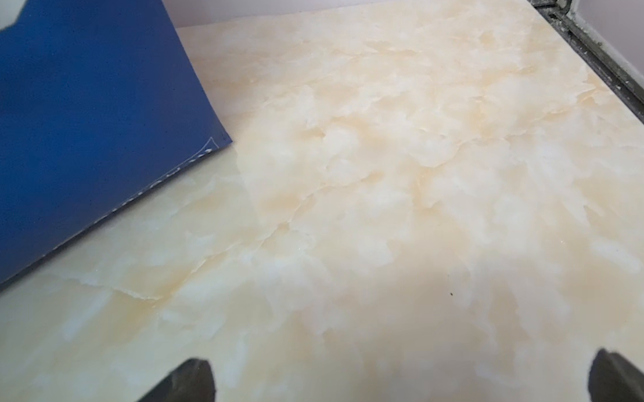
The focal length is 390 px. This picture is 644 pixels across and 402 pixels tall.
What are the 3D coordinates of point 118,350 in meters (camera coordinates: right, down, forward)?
(-0.091, 0.064, 0.216)

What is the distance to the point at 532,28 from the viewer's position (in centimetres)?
32.7

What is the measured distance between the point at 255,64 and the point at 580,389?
12.43 inches

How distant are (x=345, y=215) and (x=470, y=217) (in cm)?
7.5

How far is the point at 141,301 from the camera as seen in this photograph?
0.752ft

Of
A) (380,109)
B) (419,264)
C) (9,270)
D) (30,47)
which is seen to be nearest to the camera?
(30,47)

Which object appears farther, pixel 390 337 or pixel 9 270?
pixel 9 270

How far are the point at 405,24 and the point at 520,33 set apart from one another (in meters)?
0.111

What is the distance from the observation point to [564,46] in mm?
304

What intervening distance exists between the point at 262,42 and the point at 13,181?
0.745 feet

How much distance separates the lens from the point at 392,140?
0.269 m

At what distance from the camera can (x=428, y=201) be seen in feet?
0.765

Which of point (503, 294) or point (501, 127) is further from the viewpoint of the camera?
point (501, 127)

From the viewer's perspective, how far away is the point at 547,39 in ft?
1.025

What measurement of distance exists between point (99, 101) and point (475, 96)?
0.782 feet

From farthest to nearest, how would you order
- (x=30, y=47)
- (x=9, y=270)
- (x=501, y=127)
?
(x=501, y=127)
(x=9, y=270)
(x=30, y=47)

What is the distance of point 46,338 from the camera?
0.227 meters

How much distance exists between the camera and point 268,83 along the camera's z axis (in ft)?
1.085

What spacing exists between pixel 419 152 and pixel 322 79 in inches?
4.44

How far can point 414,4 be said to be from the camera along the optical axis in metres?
0.381

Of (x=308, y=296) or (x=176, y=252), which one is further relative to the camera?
(x=176, y=252)

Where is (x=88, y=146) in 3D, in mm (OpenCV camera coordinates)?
(-109, -26, 215)

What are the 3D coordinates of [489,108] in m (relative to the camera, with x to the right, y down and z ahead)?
(0.127, -0.066, 0.273)
